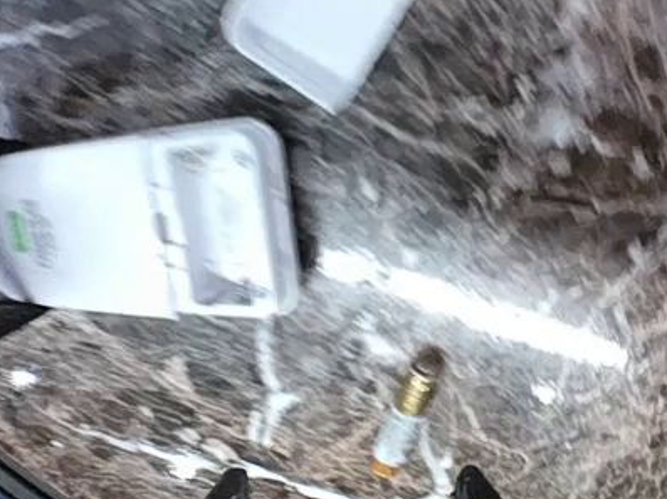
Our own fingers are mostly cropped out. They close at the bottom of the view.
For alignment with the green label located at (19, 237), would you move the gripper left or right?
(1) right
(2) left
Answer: 2
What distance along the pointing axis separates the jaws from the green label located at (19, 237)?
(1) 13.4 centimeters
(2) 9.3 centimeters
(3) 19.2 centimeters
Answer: 2
